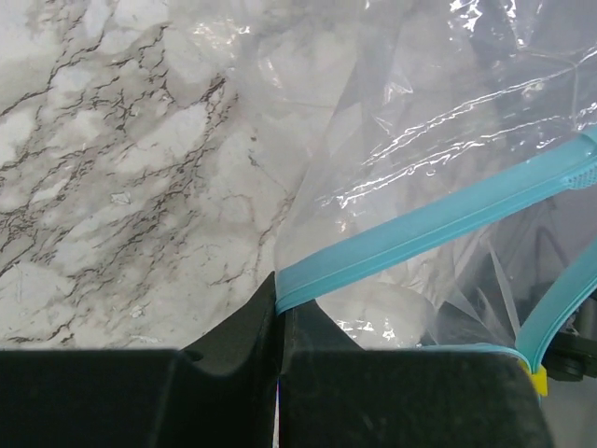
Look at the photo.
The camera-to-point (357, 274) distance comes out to 11.6 centimeters.
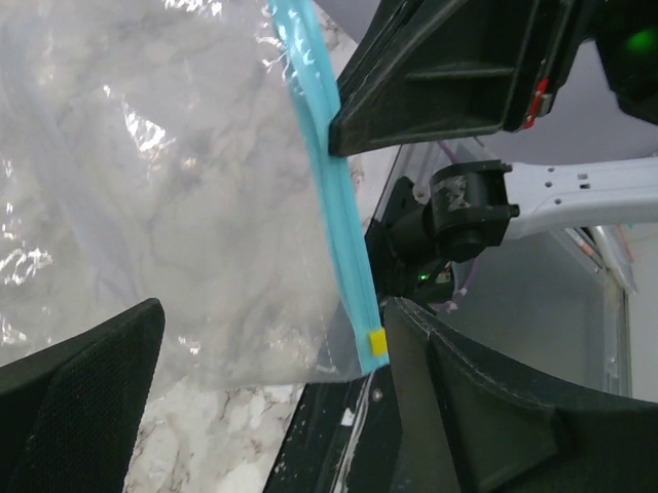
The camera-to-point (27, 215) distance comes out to 31.4 centimeters.
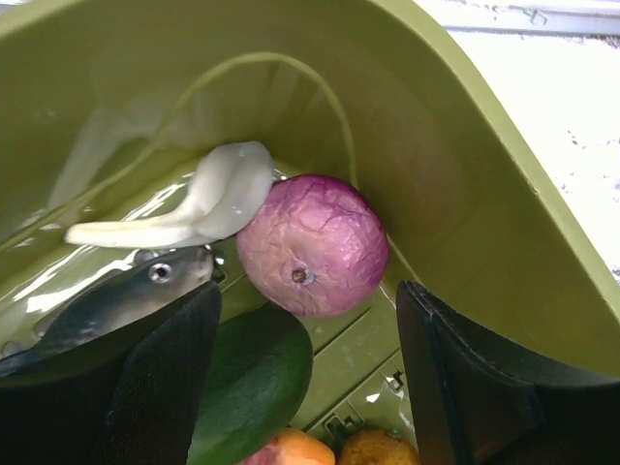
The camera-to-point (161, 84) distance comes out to 15.2 centimeters.
